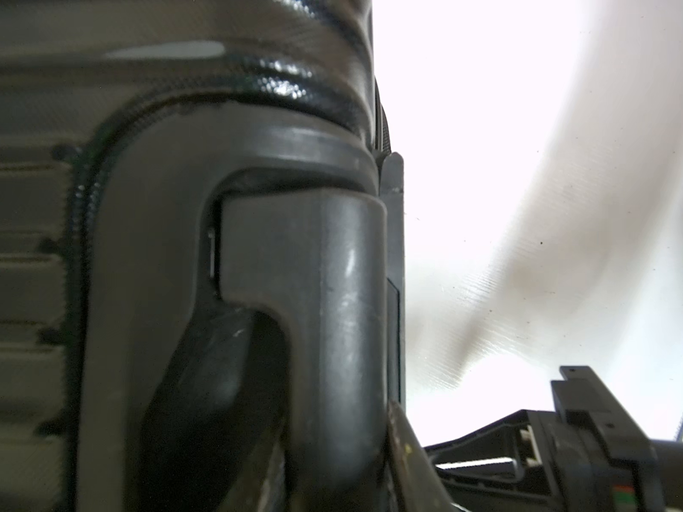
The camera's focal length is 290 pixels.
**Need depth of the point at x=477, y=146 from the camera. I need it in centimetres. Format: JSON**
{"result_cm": 27.6}

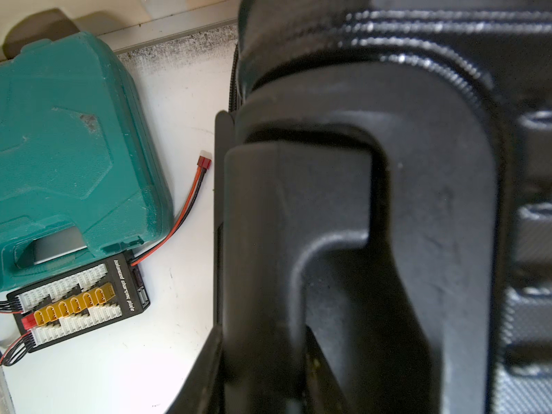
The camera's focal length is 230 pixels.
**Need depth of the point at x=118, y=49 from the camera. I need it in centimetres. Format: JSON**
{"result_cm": 26.0}

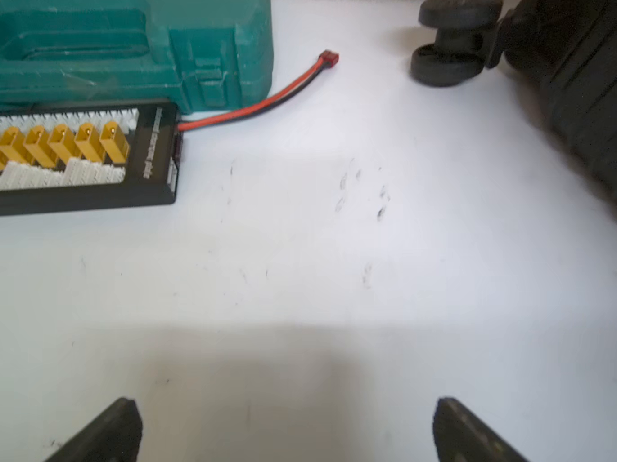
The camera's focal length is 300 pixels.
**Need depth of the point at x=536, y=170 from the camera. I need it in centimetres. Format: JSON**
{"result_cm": 21.0}

